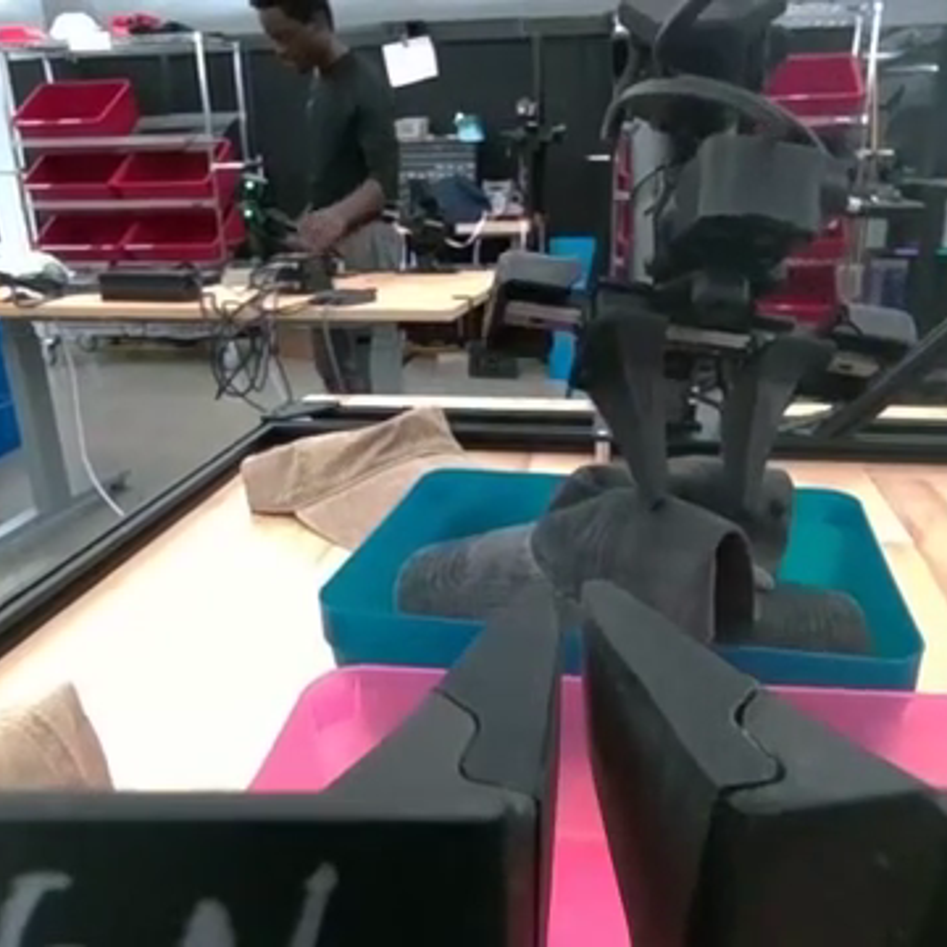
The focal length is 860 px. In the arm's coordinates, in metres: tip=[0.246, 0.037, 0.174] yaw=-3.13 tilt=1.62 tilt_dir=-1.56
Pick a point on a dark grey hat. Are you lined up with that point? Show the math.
Dark grey hat: at (658, 556)
Where the gripper would land if it went straight down: below the picture
Gap right in the picture ≈ 0.057 m
Gap up in the picture ≈ 0.224 m
Picture right, in the arm's axes = (cos(yaw), sin(yaw)) = (cos(-3.13), sin(-3.13)) = (-1.000, -0.012)
Picture up, in the arm's axes = (-sin(yaw), cos(yaw)) = (0.012, -1.000)
Move = gap right * picture right + gap up * picture up = 0.057 * (-1.000, -0.012) + 0.224 * (0.012, -1.000) = (-0.054, -0.225) m
Target = tip + move = (0.246, 0.037) + (-0.054, -0.225) = (0.192, -0.188) m
Length of the move = sqrt((-0.054)^2 + (-0.225)^2) = 0.231 m
Lined up (within 0.02 m)? 0.231 >= 0.02, so no
